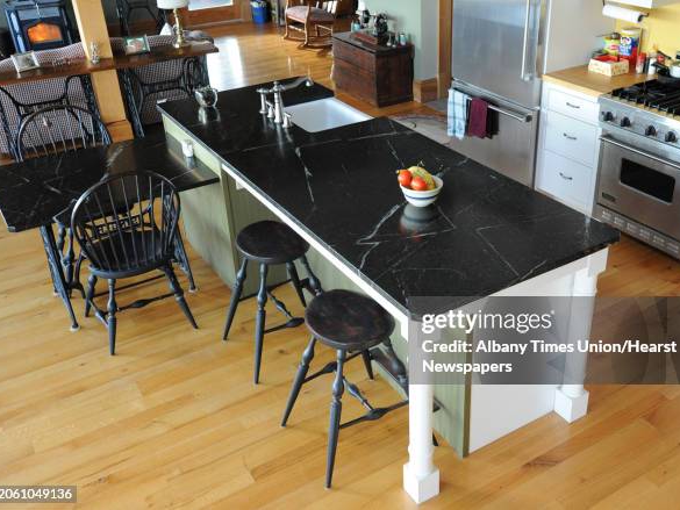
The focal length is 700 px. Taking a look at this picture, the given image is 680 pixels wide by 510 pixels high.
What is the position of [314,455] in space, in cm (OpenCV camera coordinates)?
(-11, 83, 289)

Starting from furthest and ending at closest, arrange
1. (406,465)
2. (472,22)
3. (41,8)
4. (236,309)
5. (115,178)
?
(41,8), (472,22), (236,309), (115,178), (406,465)

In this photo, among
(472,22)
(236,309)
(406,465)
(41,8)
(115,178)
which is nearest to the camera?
(406,465)

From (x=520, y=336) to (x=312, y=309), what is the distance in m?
0.87

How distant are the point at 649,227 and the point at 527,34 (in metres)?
1.43

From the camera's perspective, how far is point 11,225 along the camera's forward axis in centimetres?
334

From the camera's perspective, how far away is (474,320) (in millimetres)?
2493

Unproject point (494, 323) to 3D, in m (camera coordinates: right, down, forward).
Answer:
(0.61, 0.27, 2.75)

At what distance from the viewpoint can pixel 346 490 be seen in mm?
2715

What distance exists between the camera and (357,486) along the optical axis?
273cm

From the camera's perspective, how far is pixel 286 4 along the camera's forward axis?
33.4 ft

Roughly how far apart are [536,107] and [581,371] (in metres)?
2.30

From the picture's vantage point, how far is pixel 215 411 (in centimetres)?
317

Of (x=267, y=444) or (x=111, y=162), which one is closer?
(x=267, y=444)

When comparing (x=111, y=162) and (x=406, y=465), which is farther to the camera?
(x=111, y=162)

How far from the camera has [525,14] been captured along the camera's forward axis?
4.39 meters

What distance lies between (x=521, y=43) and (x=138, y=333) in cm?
298

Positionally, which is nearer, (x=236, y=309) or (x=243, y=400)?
(x=243, y=400)

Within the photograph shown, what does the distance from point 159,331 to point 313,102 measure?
5.42ft

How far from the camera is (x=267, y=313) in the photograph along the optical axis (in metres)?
3.83

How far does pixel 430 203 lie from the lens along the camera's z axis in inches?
110

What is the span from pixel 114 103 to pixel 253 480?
4.61 metres

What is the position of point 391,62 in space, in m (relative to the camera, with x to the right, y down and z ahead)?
(0.50, -1.87, 6.79)
